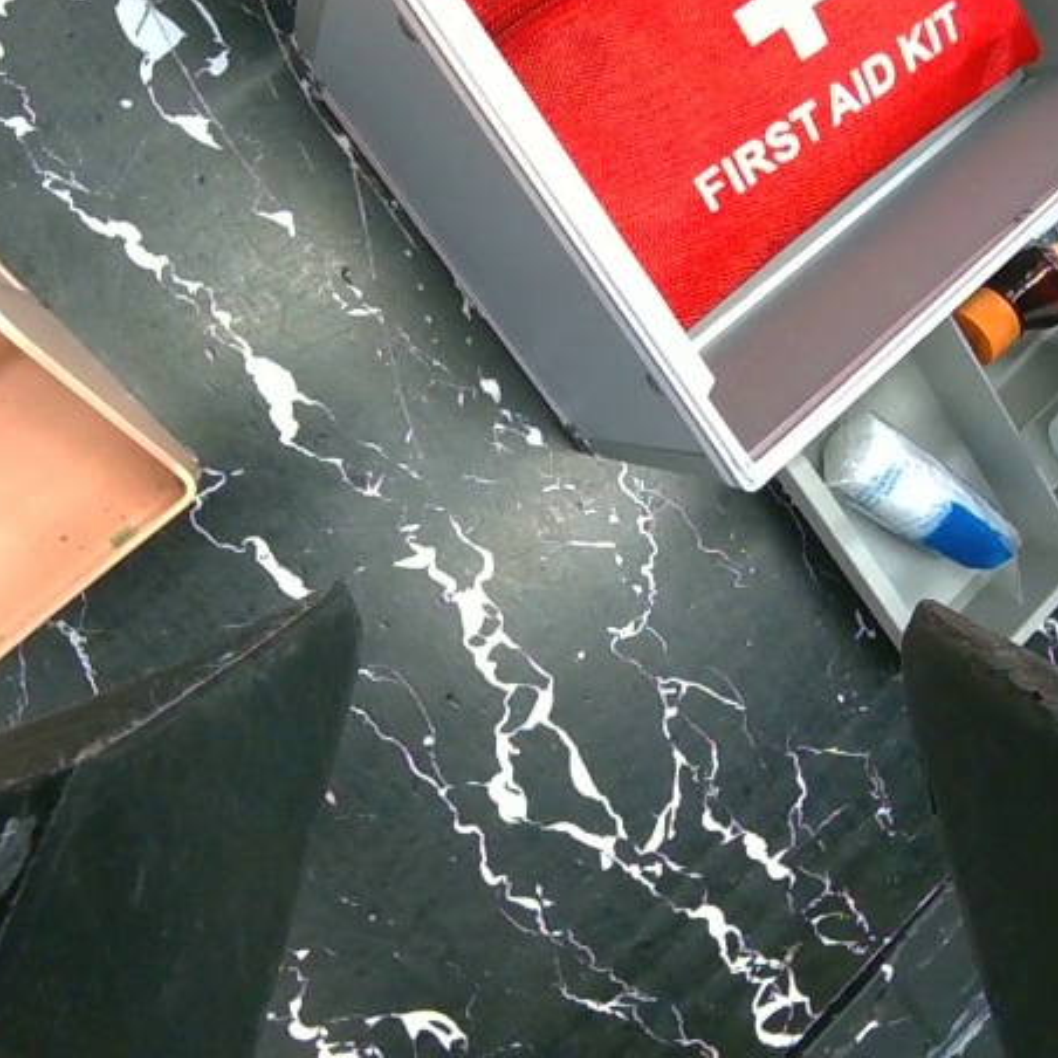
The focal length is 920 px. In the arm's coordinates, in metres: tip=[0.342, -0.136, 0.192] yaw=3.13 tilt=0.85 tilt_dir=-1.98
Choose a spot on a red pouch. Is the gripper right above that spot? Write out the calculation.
Red pouch: at (729, 80)
Spot straight below the gripper: (420, 507)
Offset right in the image ≈ 0.093 m
Offset up in the image ≈ 0.139 m
Image right, in the arm's axes = (cos(yaw), sin(yaw)) = (cos(3.13), sin(3.13)) = (-1.000, 0.012)
Image up, in the arm's axes = (-sin(yaw), cos(yaw)) = (-0.012, -1.000)
Move = offset right · image right + offset up · image up = 0.093 · (-1.000, 0.012) + 0.139 · (-0.012, -1.000) = (-0.095, -0.138) m
New position = tip + move = (0.342, -0.136) + (-0.095, -0.138) = (0.247, -0.274) m
Distance to move = √((-0.095)² + (-0.138)²) = 0.168 m
Lined up (within 0.02 m)? 0.168 ≥ 0.02, so no
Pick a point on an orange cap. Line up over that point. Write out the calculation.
Orange cap: at (988, 321)
Spot straight below the gripper: (420, 507)
Offset right in the image ≈ 0.207 m
Offset up in the image ≈ 0.067 m
Image right, in the arm's axes = (cos(yaw), sin(yaw)) = (cos(3.13), sin(3.13)) = (-1.000, 0.012)
Image up, in the arm's axes = (-sin(yaw), cos(yaw)) = (-0.012, -1.000)
Move = offset right · image right + offset up · image up = 0.207 · (-1.000, 0.012) + 0.067 · (-0.012, -1.000) = (-0.208, -0.065) m
New position = tip + move = (0.342, -0.136) + (-0.208, -0.065) = (0.134, -0.201) m
Distance to move = √((-0.208)² + (-0.065)²) = 0.218 m
Lined up before moving (within 0.02 m)? 0.218 ≥ 0.02, so no
